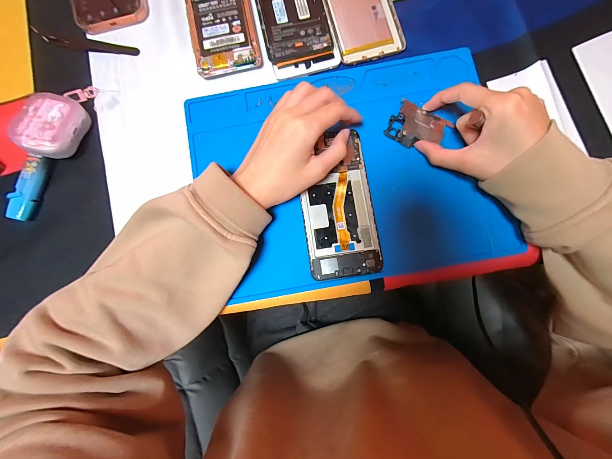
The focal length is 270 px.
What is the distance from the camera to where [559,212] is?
0.219 meters

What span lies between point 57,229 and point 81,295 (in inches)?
4.58

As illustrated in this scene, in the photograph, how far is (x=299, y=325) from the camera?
0.471 m

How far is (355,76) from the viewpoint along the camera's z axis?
0.296 m

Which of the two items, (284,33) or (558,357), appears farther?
(558,357)

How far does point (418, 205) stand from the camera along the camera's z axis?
0.903ft

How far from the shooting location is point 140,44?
0.314 metres

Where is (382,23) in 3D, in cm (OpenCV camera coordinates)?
(8.6, -23.1, 30.2)

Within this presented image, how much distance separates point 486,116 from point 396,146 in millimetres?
82

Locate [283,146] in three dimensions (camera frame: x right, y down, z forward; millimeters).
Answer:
(-19, -72, 233)

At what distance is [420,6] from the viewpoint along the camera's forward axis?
1.020 ft

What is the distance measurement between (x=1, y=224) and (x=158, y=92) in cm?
21.7

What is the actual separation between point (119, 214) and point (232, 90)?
183mm

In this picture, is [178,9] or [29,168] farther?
[178,9]

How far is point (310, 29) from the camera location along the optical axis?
0.299m

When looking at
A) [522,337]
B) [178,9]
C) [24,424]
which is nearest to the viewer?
[24,424]

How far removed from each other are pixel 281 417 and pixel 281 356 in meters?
0.135

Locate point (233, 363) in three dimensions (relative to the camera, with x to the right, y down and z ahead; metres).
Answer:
(-0.153, 0.283, 0.566)

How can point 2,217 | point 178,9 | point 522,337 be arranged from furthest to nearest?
point 522,337 > point 178,9 > point 2,217

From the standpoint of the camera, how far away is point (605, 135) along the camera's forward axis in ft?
0.925

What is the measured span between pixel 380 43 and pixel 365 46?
1.8cm

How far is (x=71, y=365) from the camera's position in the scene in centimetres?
20.6

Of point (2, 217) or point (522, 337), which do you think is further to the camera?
point (522, 337)
